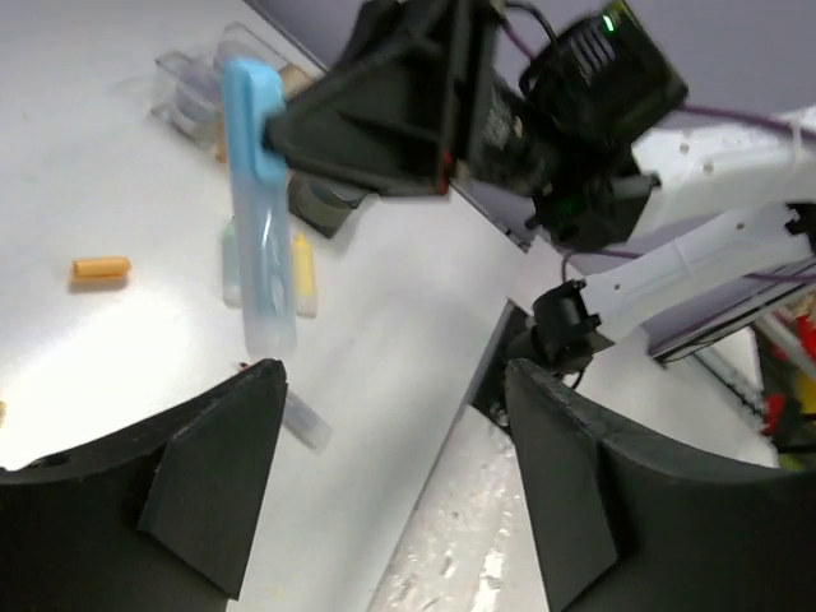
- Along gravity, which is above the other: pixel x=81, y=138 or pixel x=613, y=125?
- pixel x=613, y=125
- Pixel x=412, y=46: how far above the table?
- 31.9 cm
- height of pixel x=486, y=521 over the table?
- 0.0 cm
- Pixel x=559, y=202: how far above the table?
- 27.2 cm
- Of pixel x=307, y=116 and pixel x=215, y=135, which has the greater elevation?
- pixel x=307, y=116
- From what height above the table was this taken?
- 41.4 cm
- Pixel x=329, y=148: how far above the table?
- 28.5 cm
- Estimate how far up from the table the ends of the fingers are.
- 29.8 cm
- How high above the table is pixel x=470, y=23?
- 33.3 cm
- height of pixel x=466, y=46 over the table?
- 32.6 cm
